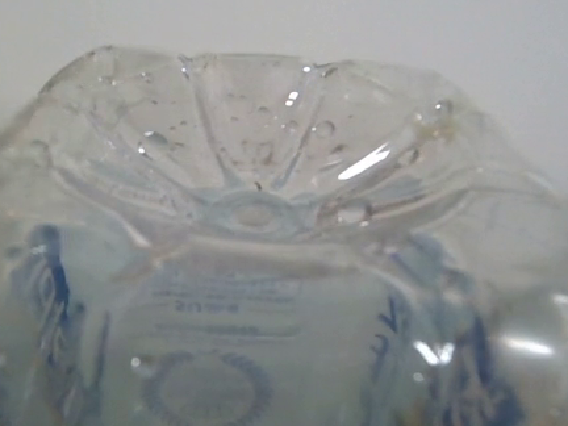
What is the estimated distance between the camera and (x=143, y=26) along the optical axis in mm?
476

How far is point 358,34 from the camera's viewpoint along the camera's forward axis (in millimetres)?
555

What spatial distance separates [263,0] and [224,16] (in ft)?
0.132

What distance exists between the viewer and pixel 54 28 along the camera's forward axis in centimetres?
45.0

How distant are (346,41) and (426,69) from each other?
0.111 metres

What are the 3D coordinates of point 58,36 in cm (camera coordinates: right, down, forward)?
(-20.5, -16.1, 45.5)

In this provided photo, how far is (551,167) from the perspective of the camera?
2.552 ft

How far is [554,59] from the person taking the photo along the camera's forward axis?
66.1 centimetres

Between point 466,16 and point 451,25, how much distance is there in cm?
1.7

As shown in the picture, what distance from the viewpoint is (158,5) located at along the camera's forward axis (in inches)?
18.51

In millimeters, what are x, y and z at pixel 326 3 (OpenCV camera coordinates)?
(40, -205, 524)

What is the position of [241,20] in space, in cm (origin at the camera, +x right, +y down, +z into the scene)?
(-4.2, -18.5, 50.4)

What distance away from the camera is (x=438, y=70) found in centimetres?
61.8

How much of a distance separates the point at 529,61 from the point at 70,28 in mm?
519

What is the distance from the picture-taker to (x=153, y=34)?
1.586 ft

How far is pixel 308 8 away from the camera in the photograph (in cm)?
52.0
